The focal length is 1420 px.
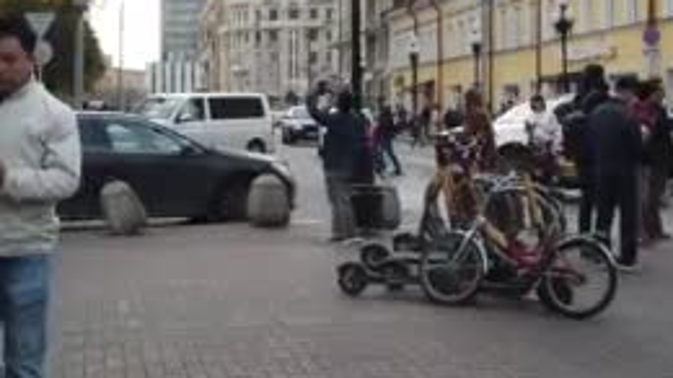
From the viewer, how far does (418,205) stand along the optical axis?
21.8 m

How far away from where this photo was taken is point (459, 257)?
1077 centimetres

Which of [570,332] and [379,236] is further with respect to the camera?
[379,236]

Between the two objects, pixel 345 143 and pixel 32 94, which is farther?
pixel 345 143

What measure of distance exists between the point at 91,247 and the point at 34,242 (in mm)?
9986

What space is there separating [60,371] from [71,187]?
304cm

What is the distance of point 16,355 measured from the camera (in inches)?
217

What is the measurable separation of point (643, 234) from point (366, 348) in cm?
758

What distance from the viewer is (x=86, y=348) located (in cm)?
899

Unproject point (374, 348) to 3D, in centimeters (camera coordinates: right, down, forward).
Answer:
(24, 100, 899)

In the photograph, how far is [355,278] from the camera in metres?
11.4

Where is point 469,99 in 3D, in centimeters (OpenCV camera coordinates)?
(146, -98, 1548)

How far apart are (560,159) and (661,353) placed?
12188mm

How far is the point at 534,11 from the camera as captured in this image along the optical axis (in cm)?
5562

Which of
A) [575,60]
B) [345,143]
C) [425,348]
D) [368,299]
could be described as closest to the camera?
[425,348]

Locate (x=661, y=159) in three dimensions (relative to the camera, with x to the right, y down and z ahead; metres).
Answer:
(3.70, -0.34, 16.12)

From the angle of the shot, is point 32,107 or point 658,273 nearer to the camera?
point 32,107

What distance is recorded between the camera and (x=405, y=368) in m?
8.29

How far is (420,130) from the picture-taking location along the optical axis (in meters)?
55.0

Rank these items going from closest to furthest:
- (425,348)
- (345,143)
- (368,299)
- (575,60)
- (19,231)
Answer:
(19,231) < (425,348) < (368,299) < (345,143) < (575,60)

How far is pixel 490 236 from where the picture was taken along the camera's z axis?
422 inches

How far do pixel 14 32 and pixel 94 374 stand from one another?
3148 millimetres

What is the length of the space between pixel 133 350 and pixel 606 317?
3561mm
